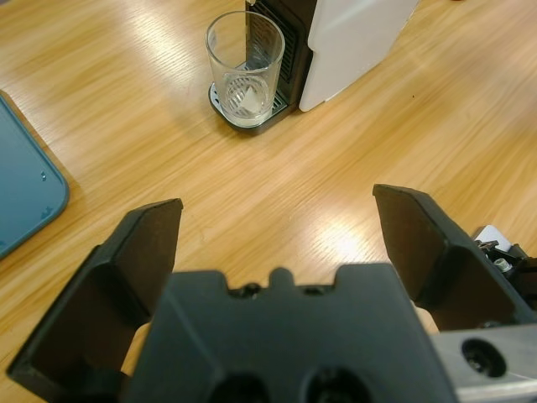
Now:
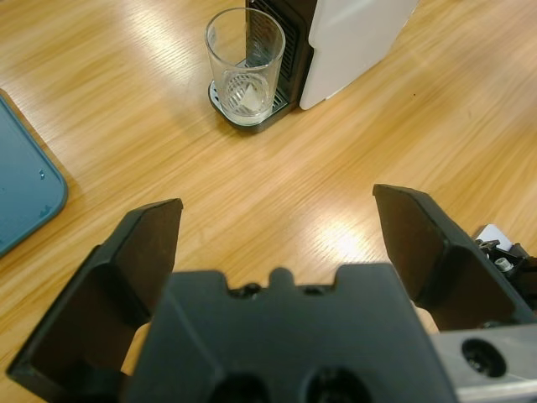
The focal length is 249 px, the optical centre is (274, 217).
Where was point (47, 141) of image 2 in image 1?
[48, 143]
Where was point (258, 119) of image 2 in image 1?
[258, 121]
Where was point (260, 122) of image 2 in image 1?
[260, 124]
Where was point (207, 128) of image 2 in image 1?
[208, 130]
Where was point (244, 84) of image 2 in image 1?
[244, 86]
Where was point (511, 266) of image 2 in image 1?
[510, 267]
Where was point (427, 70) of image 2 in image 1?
[426, 72]
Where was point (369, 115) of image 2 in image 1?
[368, 117]
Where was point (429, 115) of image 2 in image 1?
[427, 117]
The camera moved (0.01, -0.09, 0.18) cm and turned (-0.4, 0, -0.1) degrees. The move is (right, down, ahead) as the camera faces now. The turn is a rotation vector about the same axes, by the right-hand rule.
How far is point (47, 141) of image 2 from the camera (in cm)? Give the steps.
In image 1: (48, 143)
Lens distortion: small
Without the rotation = (48, 143) rotated by (0.4, 0, 0.1) degrees = (48, 141)
Parallax in x = 48 - 47 = 1 px, too small to triangulate
Depth ≈ 28.8 cm
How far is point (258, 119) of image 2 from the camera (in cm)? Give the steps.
In image 1: (258, 121)
Lens distortion: small
Without the rotation = (258, 121) rotated by (0.4, 0, 0.1) degrees = (258, 119)
Parallax in x = 258 - 258 = 0 px, too small to triangulate
Depth ≈ 29.6 cm
